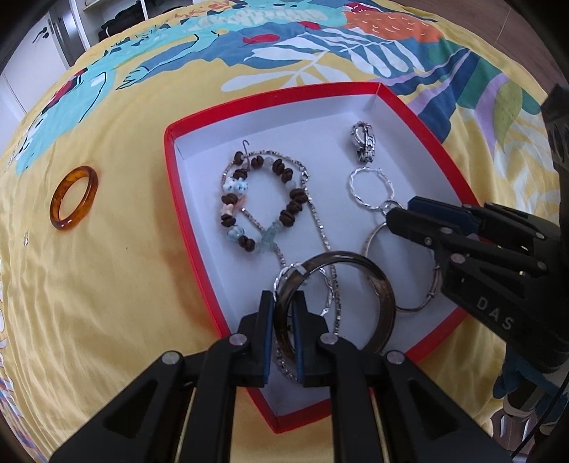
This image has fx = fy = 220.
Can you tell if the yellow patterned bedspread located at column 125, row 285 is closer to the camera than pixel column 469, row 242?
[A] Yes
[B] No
B
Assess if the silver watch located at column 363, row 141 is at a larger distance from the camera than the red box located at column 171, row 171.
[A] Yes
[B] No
A
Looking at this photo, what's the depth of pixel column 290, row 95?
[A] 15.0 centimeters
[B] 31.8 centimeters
A
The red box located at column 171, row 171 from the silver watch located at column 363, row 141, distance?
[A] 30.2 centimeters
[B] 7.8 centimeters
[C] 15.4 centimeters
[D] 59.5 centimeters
C
